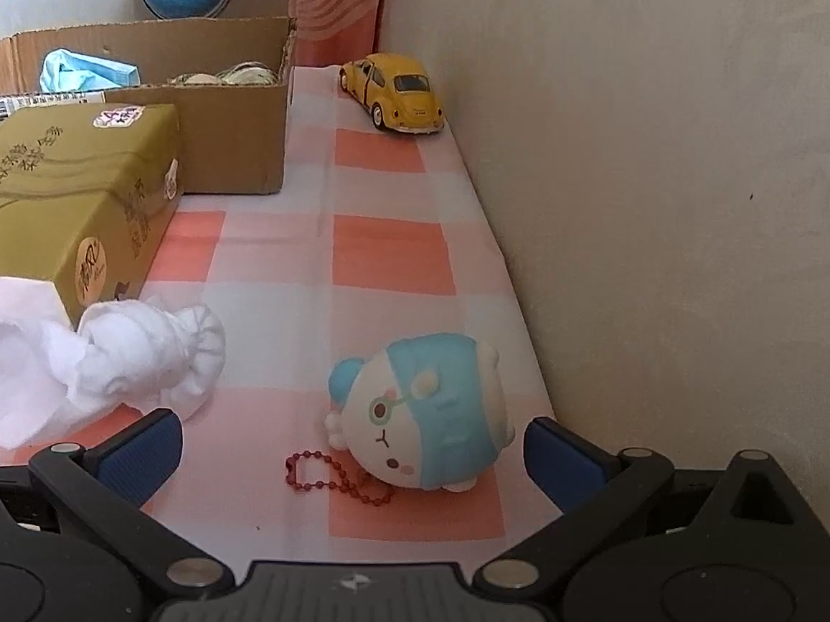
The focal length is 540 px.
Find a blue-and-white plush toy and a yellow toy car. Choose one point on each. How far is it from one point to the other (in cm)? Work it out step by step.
Blue-and-white plush toy: pixel (422, 418), depth ≈ 13.7 cm
Yellow toy car: pixel (391, 85), depth ≈ 35.1 cm
Difference across the image ≈ 17.8 cm
Depth difference = 35.1 - 13.7 = 21.4 cm
Straight-line distance = √(difference across the image² + depth difference²) = √(17.8² + 21.4²) = 27.8 cm
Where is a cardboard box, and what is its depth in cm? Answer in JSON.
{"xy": [231, 127], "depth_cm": 25.3}
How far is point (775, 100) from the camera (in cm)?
9.1
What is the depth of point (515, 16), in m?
0.254
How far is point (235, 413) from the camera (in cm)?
17.8
